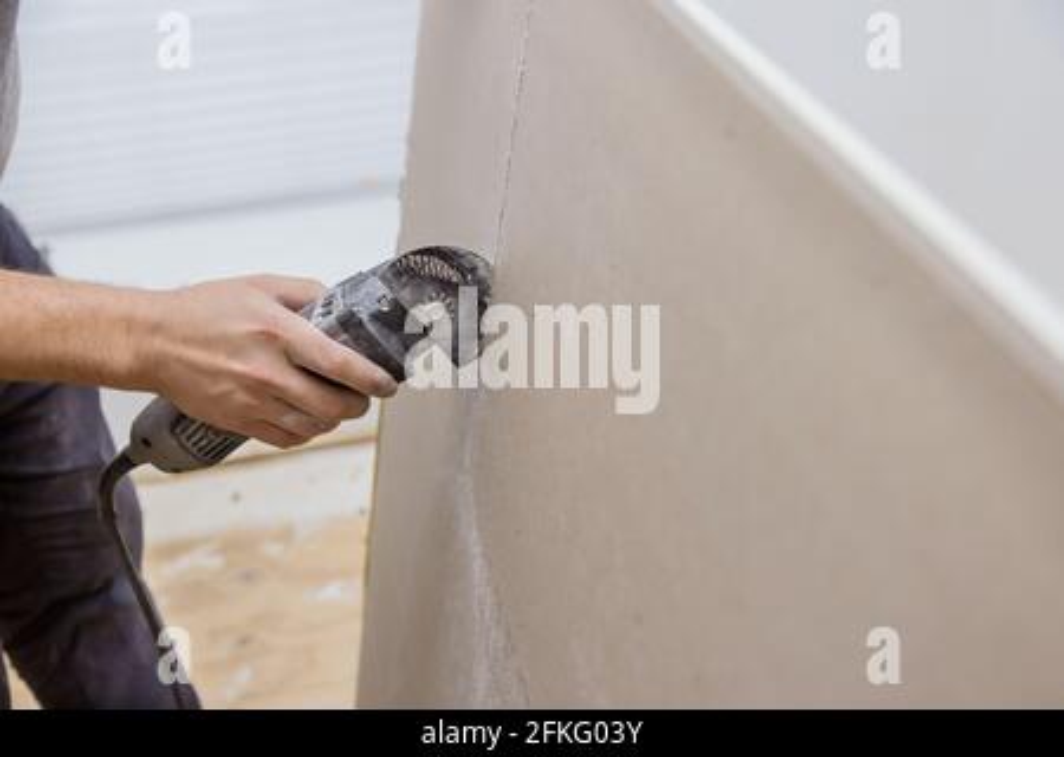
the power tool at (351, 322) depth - 109 centimeters
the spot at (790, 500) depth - 80 centimeters
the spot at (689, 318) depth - 88 centimeters
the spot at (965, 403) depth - 71 centimeters
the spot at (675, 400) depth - 89 centimeters
